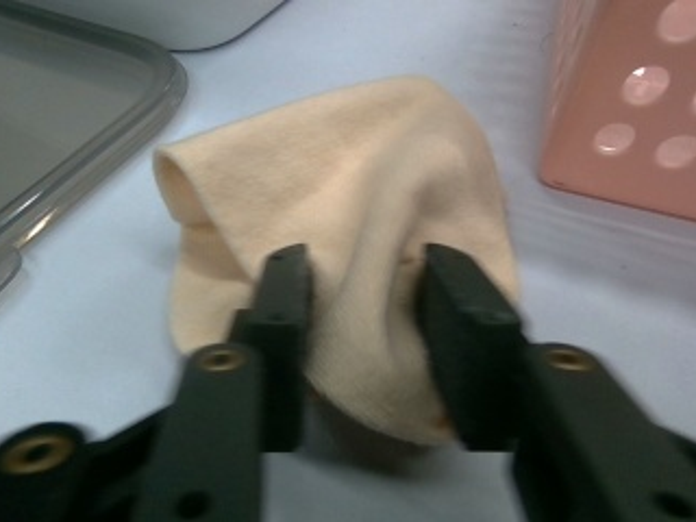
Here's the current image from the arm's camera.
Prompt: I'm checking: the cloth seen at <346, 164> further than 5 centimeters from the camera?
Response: yes

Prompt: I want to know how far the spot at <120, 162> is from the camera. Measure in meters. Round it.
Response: roughly 0.15 meters

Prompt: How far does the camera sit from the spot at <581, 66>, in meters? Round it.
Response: roughly 0.12 meters

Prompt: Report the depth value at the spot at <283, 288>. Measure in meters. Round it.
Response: roughly 0.08 meters

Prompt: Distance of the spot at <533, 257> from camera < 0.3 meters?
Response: yes

